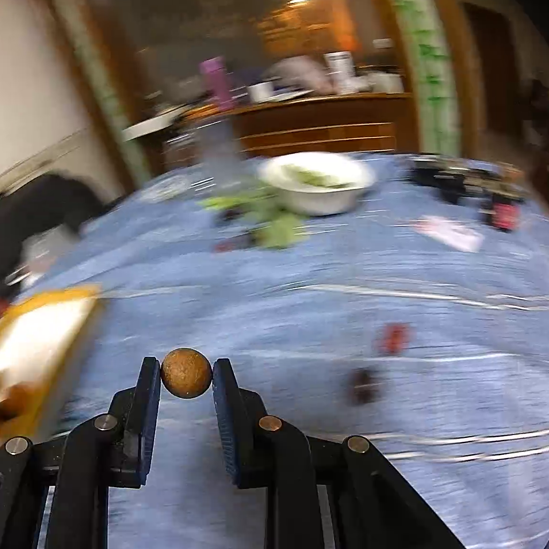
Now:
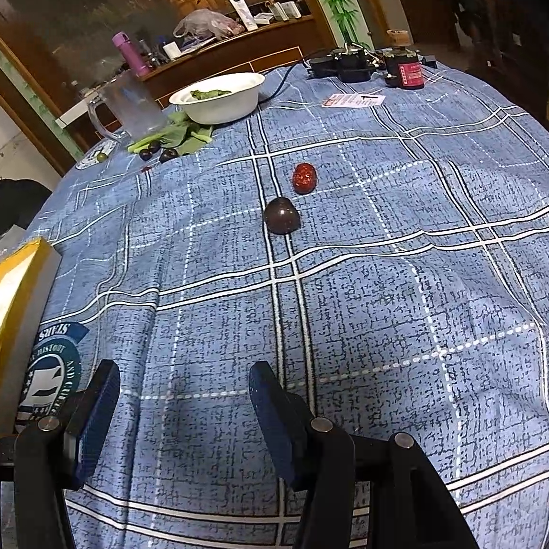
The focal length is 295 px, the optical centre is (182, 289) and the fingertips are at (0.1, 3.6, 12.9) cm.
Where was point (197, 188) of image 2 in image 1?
[274, 308]
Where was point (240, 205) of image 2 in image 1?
[318, 345]
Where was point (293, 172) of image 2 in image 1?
[380, 325]
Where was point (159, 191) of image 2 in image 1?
[230, 290]
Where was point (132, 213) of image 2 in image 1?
[197, 309]
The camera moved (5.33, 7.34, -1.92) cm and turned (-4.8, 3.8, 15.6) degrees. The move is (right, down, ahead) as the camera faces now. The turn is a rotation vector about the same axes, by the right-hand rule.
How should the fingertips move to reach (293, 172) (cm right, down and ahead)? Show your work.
Match in image 1: (380, 325)
Lens distortion: too large to triangulate
Depth by eye ≈ 22.2 cm
Right of the camera ≈ 9.4 cm
Down from the camera ≈ -10.0 cm
From the fingertips = (right, down, depth) − fingertips = (9.4, -10.0, 22.2) − (0.1, 3.6, 12.9) = (9.3, -13.6, 9.3) cm
Between the fingers? no
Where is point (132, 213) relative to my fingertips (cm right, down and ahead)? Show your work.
Match in image 1: (197, 309)
Lens distortion: small
Without the rotation = (197, 309) rotated by (4.8, -3.8, -15.6) degrees = (179, 282)
Parallax in y = 282 − 213 = 69 px
Pixels from centre = 282 − 289 = -7 px
Depth = (focal length × move down − pixels from centre × move ahead) / parallax = (295 × 7.34 − (-7) × (-1.92)) / 69 = (2165.3 − 13.44) / 69 = 2151.86 / 69 = 31.2 cm
Right of the camera ≈ -5.5 cm
Down from the camera ≈ -8.4 cm
From the fingertips = (right, down, depth) − fingertips = (-5.5, -8.4, 31.2) − (0.1, 3.6, 12.9) = (-5.6, -12.0, 18.3) cm
Between the fingers? no
